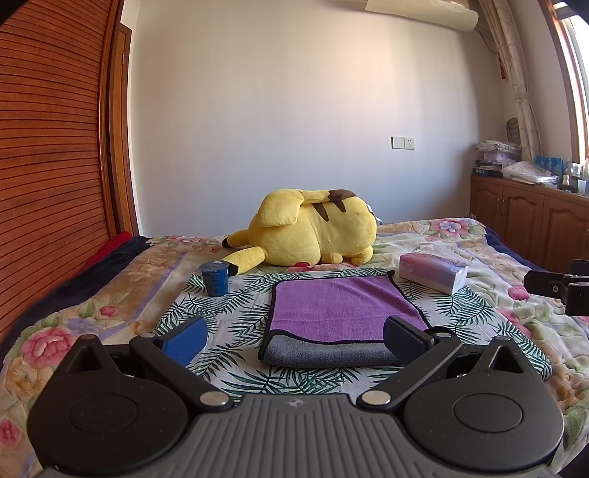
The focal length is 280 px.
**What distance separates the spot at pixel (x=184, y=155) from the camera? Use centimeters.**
169.5

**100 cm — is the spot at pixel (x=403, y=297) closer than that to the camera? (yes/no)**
Yes.

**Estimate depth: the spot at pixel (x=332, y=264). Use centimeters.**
79.6

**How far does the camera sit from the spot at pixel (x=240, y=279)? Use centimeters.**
67.5

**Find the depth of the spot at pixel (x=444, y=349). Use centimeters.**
8.0

